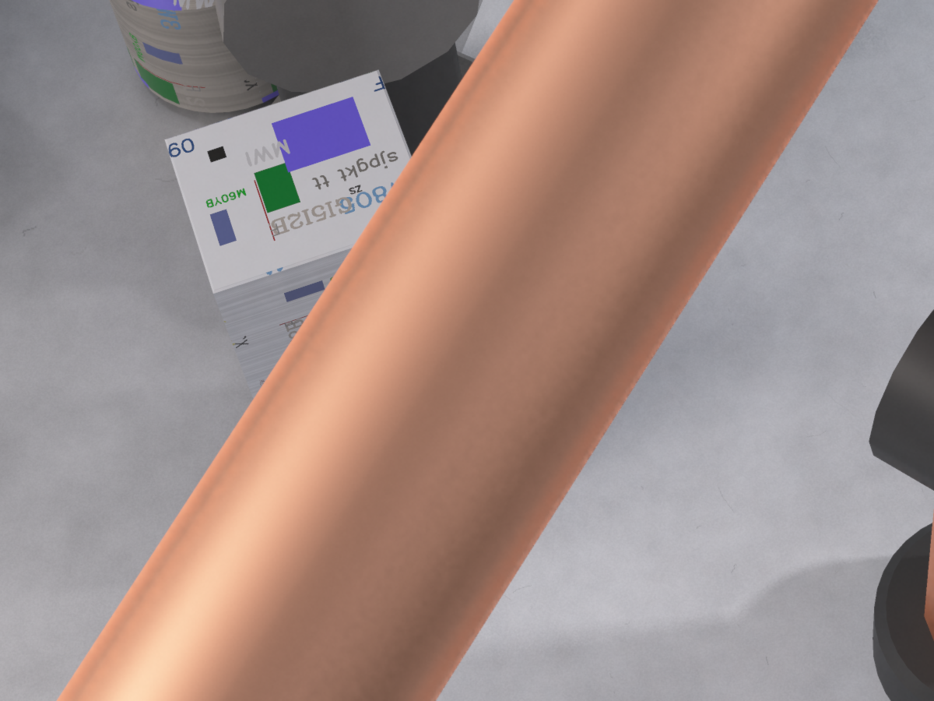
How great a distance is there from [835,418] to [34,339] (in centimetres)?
32.2

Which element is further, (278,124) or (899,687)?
(899,687)

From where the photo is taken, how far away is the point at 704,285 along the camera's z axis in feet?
3.338

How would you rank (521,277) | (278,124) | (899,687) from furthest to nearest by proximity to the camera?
(899,687)
(278,124)
(521,277)

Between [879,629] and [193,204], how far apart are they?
11.18 inches

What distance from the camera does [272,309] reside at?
820 mm

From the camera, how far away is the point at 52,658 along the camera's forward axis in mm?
968

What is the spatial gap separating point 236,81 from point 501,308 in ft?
2.302

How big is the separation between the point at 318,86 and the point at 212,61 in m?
0.163

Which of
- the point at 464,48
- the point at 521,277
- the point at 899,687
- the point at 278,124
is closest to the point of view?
the point at 521,277

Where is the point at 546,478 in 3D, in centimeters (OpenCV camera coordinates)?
(1.2, 1.9, 38.5)

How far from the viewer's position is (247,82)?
1.066 metres

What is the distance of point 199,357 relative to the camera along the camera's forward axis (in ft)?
3.372

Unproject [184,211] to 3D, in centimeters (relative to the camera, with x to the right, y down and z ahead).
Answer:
(-11.7, -5.7, 106.4)

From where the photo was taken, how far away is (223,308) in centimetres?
81.1

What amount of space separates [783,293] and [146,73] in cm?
28.2

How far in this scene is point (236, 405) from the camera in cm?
101.5

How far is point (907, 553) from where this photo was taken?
911 millimetres

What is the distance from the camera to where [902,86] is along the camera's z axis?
105.4 cm

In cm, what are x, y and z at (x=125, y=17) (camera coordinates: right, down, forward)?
(-13.8, -13.5, 104.5)

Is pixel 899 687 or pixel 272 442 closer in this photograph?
pixel 272 442
